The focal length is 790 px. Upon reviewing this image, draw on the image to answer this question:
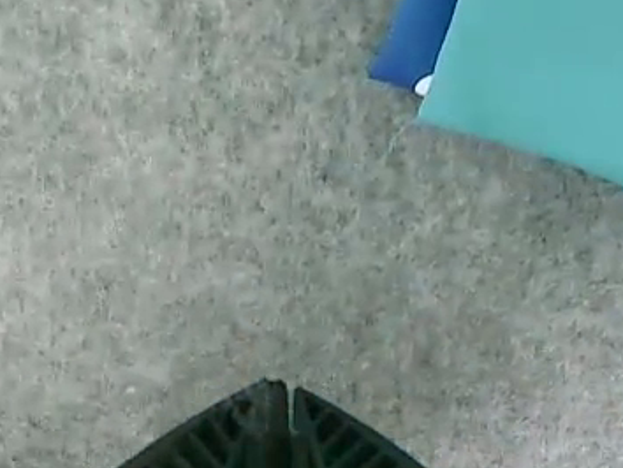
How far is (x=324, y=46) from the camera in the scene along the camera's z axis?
20.7 centimetres

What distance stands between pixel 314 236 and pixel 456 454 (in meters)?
0.09

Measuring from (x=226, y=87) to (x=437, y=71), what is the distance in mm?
58

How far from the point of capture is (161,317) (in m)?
0.23

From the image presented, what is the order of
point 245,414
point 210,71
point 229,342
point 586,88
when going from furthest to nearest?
1. point 229,342
2. point 210,71
3. point 586,88
4. point 245,414

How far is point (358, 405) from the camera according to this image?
24.0 centimetres

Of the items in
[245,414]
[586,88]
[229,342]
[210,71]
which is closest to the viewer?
[245,414]

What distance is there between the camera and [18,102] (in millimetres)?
214

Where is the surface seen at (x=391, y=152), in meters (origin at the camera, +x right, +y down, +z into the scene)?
(0.022, -0.022, 0.215)

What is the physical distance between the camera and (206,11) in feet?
0.67

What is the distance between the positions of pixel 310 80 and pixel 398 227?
0.05 m

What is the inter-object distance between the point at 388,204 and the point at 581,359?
0.250 feet

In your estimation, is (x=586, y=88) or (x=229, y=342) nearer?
(x=586, y=88)

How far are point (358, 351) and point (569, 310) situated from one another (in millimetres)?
63

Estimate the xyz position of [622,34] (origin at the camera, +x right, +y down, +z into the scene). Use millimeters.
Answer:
(67, -43, 171)

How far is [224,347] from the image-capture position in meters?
0.23

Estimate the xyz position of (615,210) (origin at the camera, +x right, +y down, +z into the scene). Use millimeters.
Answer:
(85, -7, 219)

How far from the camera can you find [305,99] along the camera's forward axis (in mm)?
212

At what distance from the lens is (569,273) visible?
225 millimetres

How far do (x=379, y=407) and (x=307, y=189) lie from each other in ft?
0.24

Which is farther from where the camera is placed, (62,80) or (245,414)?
(62,80)

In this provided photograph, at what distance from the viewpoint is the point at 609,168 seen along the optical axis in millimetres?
180

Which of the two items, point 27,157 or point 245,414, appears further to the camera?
point 27,157
